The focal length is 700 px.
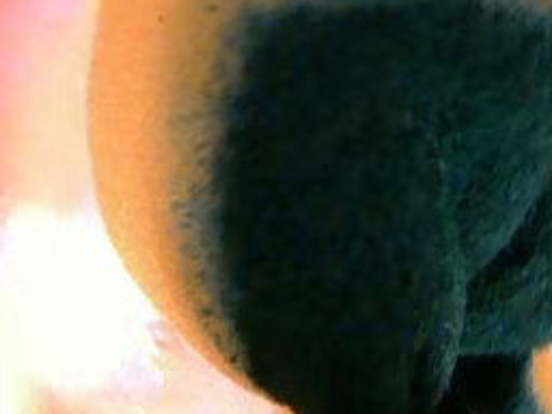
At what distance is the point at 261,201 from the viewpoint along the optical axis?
0.072m

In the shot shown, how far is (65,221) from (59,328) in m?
0.018

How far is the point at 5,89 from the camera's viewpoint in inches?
4.16

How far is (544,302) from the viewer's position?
8.2cm

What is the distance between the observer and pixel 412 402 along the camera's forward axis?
7.6 cm

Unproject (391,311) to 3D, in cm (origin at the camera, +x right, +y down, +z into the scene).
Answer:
(1.2, 1.1, 7.2)

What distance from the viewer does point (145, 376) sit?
11.9cm

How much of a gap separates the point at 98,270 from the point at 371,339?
0.178 feet

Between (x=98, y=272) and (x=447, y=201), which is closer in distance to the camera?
(x=447, y=201)

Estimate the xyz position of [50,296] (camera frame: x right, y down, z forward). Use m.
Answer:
(-0.033, 0.013, 0.115)

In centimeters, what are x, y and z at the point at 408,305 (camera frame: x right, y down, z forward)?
(1.4, 1.0, 7.2)

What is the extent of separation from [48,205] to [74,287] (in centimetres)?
1.3

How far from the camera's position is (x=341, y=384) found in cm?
7.5

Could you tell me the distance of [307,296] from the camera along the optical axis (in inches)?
2.88

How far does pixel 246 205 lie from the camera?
2.86 inches

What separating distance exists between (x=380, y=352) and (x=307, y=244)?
14 mm

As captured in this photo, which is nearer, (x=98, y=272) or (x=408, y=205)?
(x=408, y=205)

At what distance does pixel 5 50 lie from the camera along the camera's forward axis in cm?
10.4

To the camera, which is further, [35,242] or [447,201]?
[35,242]

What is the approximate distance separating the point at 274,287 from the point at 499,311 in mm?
27
